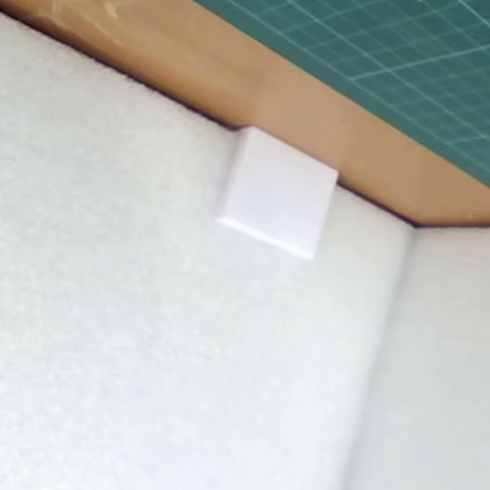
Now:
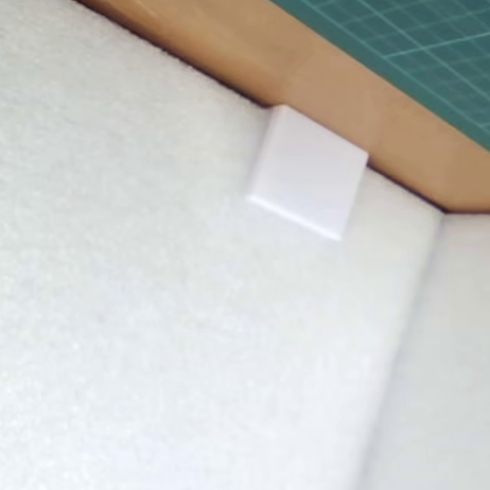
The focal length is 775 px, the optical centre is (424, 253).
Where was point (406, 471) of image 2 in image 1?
[387, 485]
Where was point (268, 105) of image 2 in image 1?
[237, 128]
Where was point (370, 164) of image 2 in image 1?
[340, 182]
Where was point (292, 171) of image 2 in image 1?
[262, 192]
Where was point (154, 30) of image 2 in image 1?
[120, 57]
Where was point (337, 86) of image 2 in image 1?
[305, 107]
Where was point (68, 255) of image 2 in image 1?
[40, 284]
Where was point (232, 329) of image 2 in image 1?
[208, 351]
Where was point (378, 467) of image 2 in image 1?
[359, 482]
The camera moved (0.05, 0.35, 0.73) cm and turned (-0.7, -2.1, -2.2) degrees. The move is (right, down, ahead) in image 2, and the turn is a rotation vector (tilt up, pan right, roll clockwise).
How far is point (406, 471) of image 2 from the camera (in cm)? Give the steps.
In image 1: (387, 485)
Lens distortion: small
Without the rotation = (387, 485) rotated by (0.7, 2.1, 2.2) degrees = (407, 473)
Shift in y = 473 − 471 = 2 px, too small to triangulate
Estimated depth ≈ 55.7 cm
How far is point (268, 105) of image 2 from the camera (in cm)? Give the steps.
In image 1: (237, 128)
Lens distortion: small
Without the rotation = (237, 128) rotated by (0.7, 2.1, 2.2) degrees = (272, 113)
Shift in y = 113 − 105 = 8 px, too small to triangulate
Estimated depth ≈ 52.8 cm
